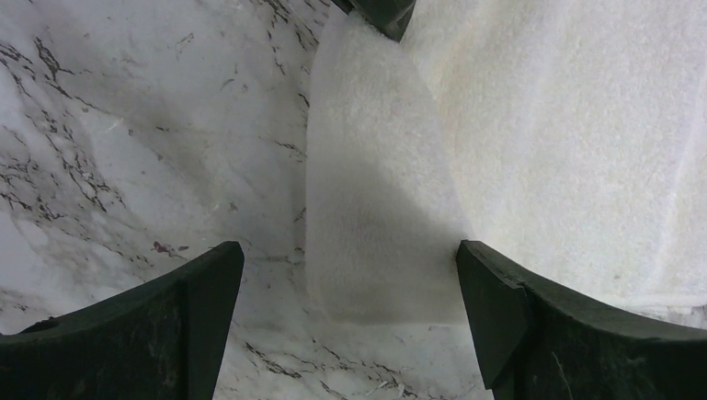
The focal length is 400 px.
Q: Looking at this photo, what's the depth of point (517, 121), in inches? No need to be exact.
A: 7 in
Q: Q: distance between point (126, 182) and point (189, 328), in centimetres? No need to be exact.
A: 9 cm
